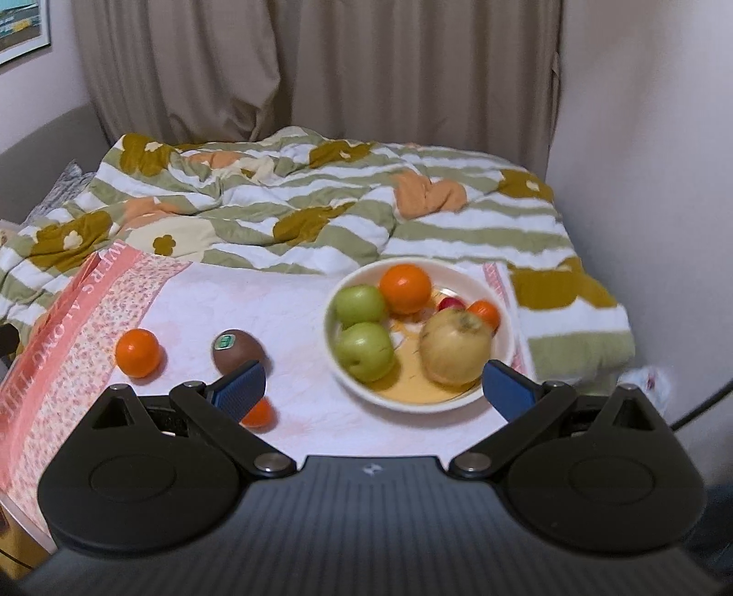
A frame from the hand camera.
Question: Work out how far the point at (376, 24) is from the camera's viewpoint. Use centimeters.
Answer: 103.1 cm

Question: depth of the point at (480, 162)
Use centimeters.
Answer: 111.9 cm

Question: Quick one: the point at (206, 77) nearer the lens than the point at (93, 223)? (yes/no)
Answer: No

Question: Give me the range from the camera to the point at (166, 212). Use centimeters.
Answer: 88.9 cm

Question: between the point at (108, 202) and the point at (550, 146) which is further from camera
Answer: The point at (550, 146)

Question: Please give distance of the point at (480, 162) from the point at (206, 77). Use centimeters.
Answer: 113.7 cm

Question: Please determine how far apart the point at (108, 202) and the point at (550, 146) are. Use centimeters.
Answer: 165.9 cm

